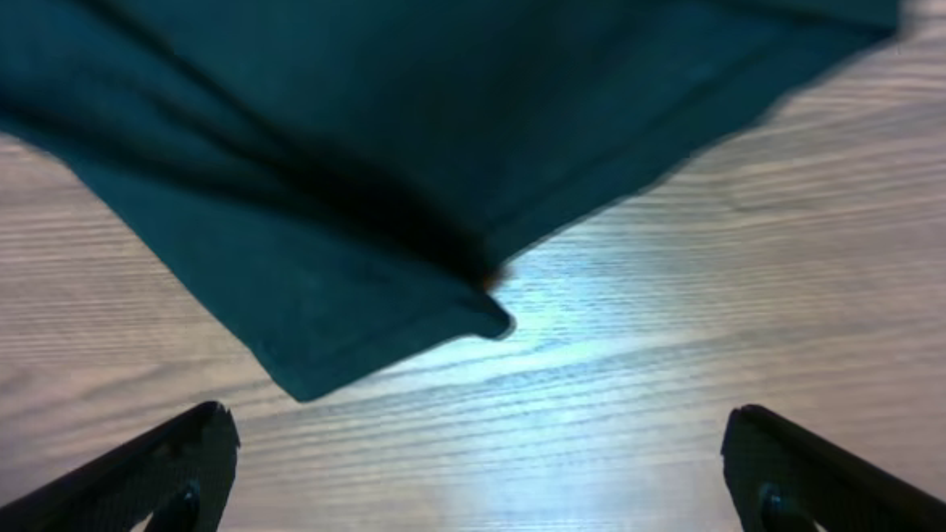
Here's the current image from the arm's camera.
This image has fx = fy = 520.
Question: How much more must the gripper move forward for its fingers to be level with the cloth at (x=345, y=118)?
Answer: 12.0 cm.

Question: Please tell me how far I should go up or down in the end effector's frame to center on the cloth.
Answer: Up: 3.2 cm.

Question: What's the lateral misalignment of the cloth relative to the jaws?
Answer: Left: 4.9 cm.

